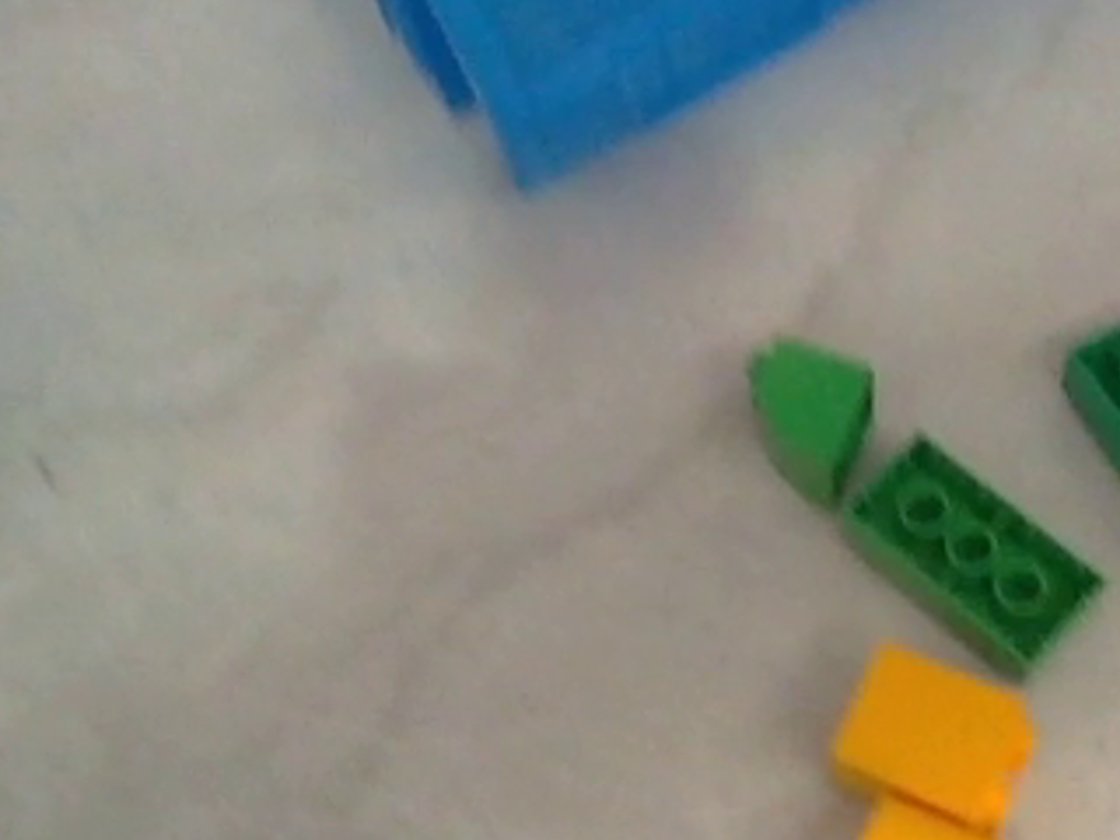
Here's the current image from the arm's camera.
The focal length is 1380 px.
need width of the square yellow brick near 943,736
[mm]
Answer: About 43 millimeters.
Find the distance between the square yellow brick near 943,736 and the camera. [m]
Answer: About 0.325 meters.
